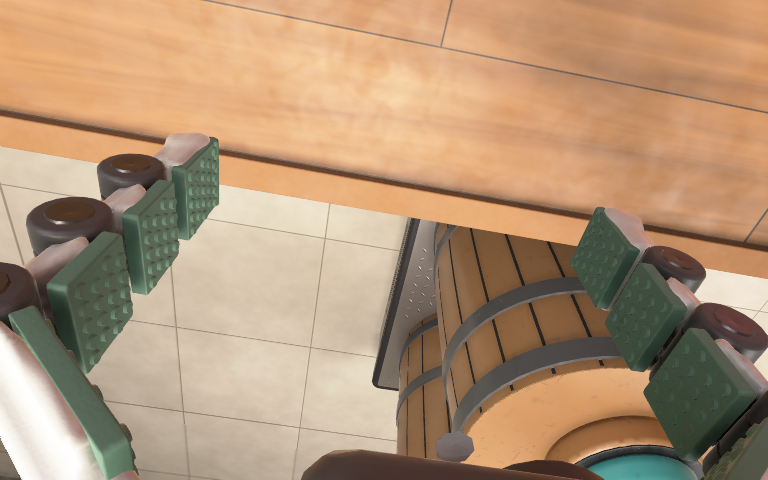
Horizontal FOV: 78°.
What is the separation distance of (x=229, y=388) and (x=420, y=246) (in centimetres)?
101.4

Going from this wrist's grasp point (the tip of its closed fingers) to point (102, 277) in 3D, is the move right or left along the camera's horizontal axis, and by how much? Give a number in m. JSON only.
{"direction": "left", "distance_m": 0.060}

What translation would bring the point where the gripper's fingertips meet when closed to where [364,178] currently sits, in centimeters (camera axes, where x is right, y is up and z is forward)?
(-2.4, 4.4, 27.6)

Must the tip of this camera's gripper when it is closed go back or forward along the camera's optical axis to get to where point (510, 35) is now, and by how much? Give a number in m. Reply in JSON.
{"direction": "forward", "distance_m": 0.215}

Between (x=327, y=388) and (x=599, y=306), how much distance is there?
168.1 cm

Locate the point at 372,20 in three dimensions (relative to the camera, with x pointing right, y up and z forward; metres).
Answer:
(-0.009, 0.168, 0.361)

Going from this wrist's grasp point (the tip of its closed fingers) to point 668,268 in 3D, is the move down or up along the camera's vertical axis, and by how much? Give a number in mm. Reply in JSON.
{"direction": "down", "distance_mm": 19}

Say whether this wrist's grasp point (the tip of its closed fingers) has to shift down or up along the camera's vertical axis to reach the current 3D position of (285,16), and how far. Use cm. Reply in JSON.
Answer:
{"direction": "up", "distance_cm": 16.0}

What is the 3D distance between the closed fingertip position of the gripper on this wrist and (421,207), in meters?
0.29

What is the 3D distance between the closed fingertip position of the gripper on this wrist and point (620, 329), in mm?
70

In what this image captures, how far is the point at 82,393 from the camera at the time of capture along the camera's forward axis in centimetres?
6.3

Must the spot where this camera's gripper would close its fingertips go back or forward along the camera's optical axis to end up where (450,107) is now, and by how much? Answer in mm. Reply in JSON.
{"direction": "forward", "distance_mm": 247}

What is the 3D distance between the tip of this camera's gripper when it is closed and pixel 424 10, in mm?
264

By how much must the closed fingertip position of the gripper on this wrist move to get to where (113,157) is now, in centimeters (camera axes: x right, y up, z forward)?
(-7.3, 0.9, -3.3)

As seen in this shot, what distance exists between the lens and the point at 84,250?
0.09m

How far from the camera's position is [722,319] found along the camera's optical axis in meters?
0.10

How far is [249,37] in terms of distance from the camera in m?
0.37

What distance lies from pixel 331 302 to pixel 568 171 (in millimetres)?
1145

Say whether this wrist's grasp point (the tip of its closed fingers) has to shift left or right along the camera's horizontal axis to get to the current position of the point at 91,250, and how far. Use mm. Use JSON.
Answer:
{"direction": "left", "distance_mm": 61}

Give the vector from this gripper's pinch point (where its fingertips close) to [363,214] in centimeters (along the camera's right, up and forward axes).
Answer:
(-6.4, 5.9, 116.1)
